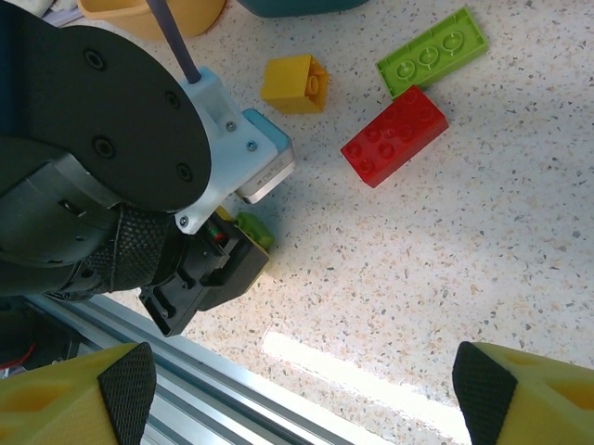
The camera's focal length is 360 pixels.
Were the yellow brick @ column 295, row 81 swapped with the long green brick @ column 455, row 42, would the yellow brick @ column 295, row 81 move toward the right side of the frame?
yes
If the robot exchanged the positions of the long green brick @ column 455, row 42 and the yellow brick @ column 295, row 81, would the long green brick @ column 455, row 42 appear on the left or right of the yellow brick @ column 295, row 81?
left
